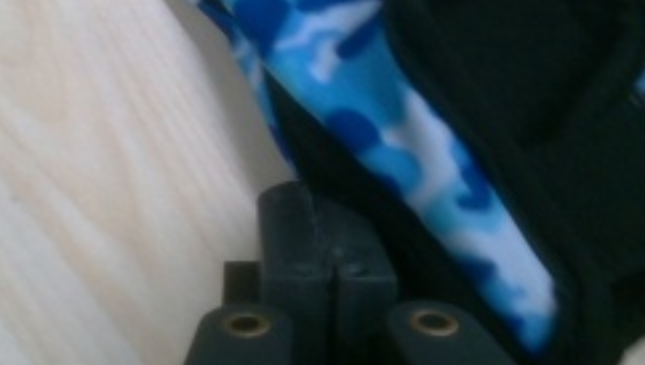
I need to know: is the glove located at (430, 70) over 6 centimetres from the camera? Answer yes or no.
Yes

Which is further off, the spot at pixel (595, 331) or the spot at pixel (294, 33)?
spot at pixel (294, 33)

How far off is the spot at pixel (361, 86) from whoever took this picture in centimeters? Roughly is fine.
9

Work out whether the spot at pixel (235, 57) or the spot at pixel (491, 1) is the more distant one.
spot at pixel (235, 57)

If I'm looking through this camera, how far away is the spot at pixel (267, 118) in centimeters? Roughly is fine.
10

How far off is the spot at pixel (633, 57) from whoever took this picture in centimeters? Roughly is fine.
10

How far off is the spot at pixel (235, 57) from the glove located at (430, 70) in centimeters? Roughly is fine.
5

